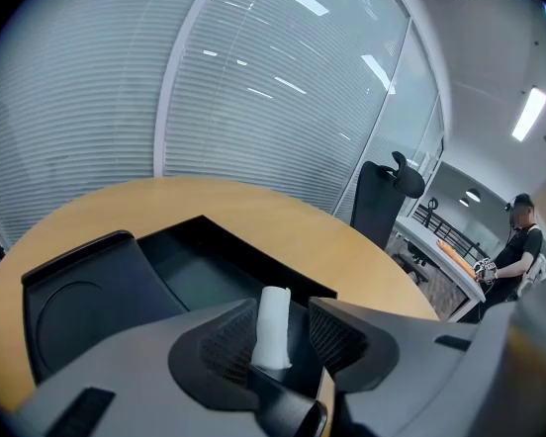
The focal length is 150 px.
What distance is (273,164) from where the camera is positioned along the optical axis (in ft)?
2.21

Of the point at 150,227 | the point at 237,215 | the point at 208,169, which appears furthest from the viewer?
the point at 208,169

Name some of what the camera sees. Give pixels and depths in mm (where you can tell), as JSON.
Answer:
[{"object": "roll", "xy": [272, 323], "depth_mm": 117}, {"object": "person", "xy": [518, 243]}]

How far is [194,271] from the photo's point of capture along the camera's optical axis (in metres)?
0.20

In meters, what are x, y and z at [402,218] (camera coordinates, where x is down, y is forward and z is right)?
(-0.013, 1.118, 1.206)

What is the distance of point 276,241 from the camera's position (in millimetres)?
324

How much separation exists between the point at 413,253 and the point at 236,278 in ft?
8.40

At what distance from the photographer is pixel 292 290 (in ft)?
0.64

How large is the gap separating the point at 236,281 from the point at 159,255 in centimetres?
11.7

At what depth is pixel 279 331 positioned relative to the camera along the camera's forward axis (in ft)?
0.37

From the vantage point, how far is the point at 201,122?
0.46 meters

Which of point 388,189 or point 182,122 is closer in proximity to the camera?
point 182,122

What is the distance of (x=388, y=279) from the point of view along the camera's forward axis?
30.3 centimetres

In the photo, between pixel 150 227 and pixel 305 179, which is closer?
pixel 150 227

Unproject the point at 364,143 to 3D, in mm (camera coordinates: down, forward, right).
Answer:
(-511, 844, 600)

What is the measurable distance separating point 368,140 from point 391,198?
44.9cm

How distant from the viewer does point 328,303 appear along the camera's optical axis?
0.08 m

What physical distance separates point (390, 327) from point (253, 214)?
382 mm
